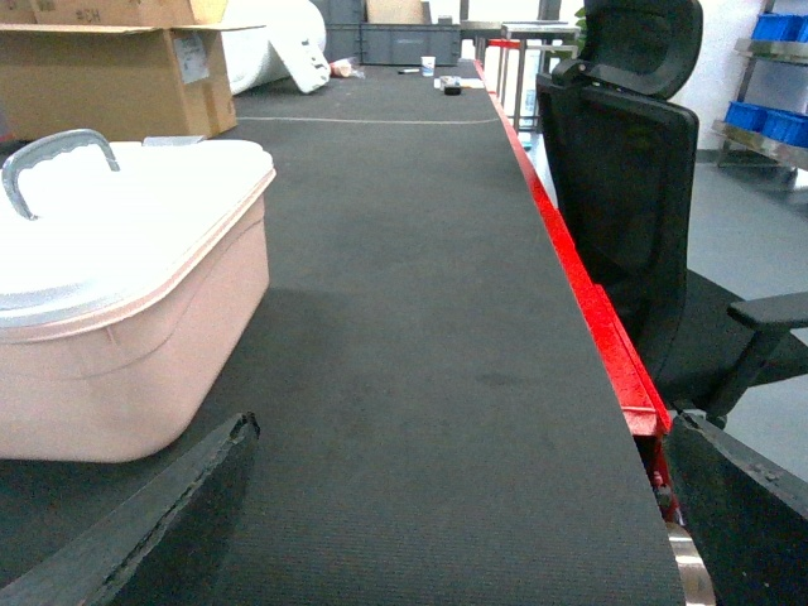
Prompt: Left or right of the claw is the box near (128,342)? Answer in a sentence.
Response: With respect to the fingers, the box near (128,342) is located on the left.

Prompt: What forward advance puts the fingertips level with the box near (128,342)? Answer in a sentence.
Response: In the gripper's forward direction, the gap from the tips to the box near (128,342) measures 17.0 cm.

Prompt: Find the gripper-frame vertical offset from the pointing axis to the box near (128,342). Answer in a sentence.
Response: For the arm to point straight at the box near (128,342), its up/down shift in the gripper frame is 9.4 cm down.

